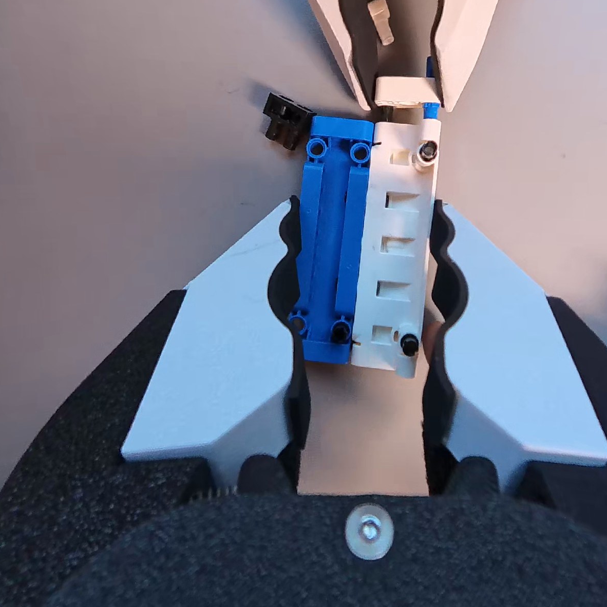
Which object, point (177, 370) or point (348, 458), has more distance to the camera?
Point (348, 458).

What's the spatial distance between point (594, 459) and point (112, 380)?
3 inches.

Which of the two, point (594, 459) or point (112, 380), is further from the camera?
Point (112, 380).

